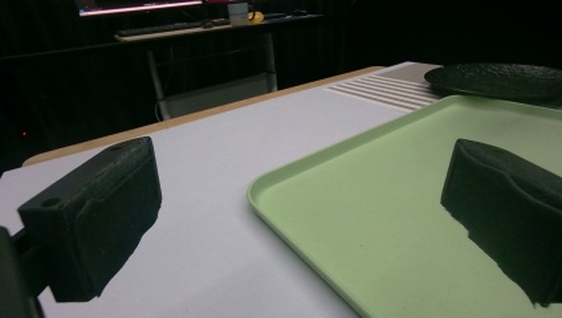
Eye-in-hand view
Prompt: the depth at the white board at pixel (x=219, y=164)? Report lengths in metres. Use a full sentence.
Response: The z-distance from the camera to the white board at pixel (x=219, y=164) is 0.333 metres.

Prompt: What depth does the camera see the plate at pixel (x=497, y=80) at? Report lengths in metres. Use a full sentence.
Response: The distance between the lens and the plate at pixel (x=497, y=80) is 0.489 metres.

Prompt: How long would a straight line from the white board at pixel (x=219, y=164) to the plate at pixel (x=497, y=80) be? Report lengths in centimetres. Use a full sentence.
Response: The 3D distance between the white board at pixel (x=219, y=164) and the plate at pixel (x=497, y=80) comes to 49.1 centimetres.

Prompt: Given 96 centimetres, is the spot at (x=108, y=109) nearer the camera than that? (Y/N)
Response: N.

